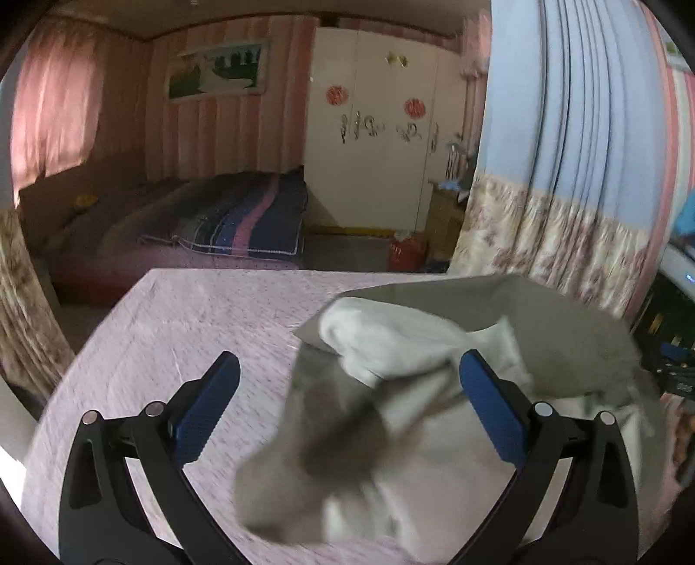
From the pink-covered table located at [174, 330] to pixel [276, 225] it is 1.06 m.
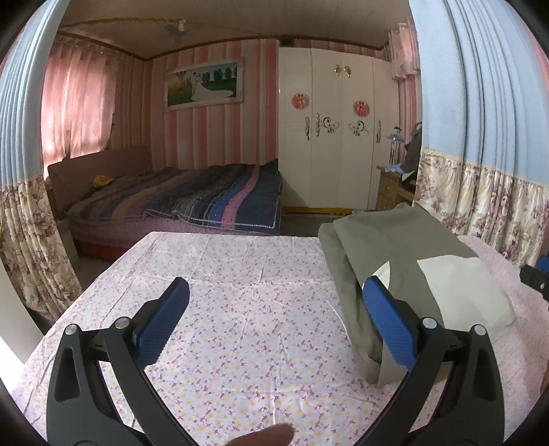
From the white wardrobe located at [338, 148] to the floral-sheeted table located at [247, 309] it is 2.51 m.
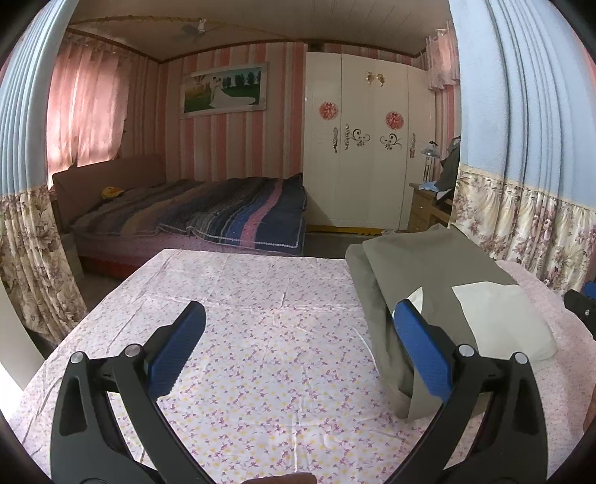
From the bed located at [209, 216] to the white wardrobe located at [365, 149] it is 1.86 m.
